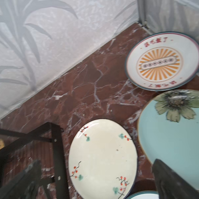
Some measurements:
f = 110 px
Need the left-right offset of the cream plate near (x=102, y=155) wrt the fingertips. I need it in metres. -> Probably 0.016 metres to the right.
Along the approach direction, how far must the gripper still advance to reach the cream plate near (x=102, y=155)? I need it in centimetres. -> Roughly 15.6 centimetres ahead of the tips.
